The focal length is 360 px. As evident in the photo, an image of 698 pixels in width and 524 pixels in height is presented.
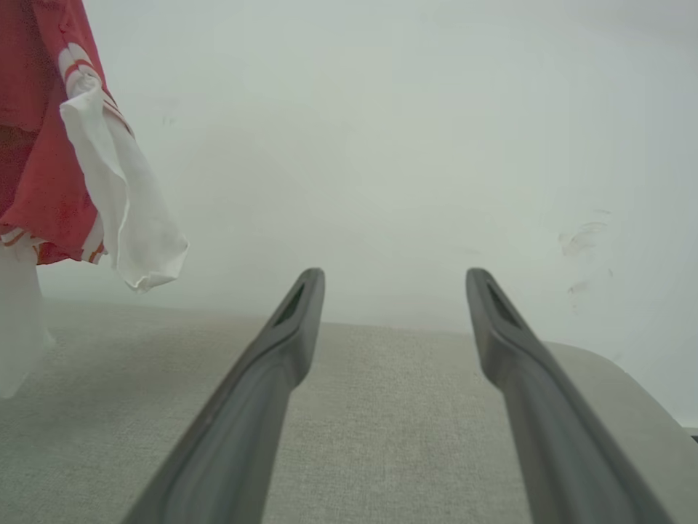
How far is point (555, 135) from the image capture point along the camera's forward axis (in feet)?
1.805

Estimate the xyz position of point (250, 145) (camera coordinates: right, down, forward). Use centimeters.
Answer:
(-16.4, -19.6, 61.5)

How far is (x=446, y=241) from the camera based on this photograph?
62.7 centimetres

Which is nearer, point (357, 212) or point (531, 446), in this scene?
point (531, 446)

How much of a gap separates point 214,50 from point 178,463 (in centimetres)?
65.9

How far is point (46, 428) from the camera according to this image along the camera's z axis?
0.302 m

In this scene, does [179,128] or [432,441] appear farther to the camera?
[179,128]

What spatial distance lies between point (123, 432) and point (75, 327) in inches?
8.90

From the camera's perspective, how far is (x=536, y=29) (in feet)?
1.662

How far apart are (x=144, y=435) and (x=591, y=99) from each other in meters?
0.726

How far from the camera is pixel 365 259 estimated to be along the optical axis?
25.79 inches

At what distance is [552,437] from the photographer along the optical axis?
5.8cm

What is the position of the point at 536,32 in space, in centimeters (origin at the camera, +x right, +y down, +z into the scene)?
(29.0, -35.8, 50.8)

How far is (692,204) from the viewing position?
556mm

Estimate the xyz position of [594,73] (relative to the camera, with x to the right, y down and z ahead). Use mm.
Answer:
(392, -303, 515)

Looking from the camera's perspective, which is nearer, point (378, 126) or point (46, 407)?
point (46, 407)

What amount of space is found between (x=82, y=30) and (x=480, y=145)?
0.518 m

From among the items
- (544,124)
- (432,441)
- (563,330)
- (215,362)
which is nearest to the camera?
(432,441)

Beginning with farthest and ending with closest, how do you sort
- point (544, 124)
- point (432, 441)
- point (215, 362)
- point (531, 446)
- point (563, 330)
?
point (563, 330), point (544, 124), point (215, 362), point (432, 441), point (531, 446)

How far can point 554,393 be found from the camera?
6.3cm

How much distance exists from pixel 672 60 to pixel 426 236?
0.491 m

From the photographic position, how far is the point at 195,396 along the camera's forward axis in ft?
1.124

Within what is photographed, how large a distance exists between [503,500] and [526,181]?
19.50 inches
